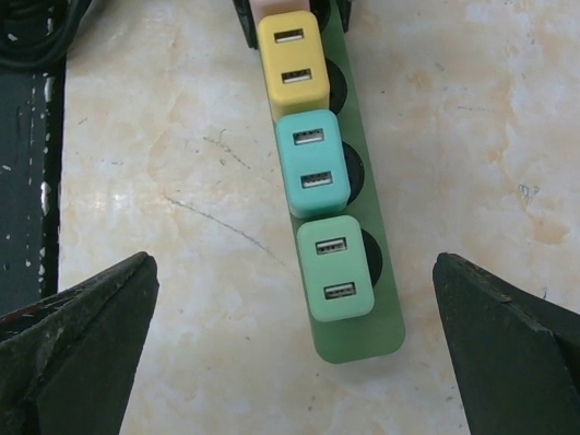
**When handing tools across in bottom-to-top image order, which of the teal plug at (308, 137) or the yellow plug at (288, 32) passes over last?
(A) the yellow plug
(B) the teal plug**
A

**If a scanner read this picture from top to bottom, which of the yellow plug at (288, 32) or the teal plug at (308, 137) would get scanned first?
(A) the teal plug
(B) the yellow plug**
B

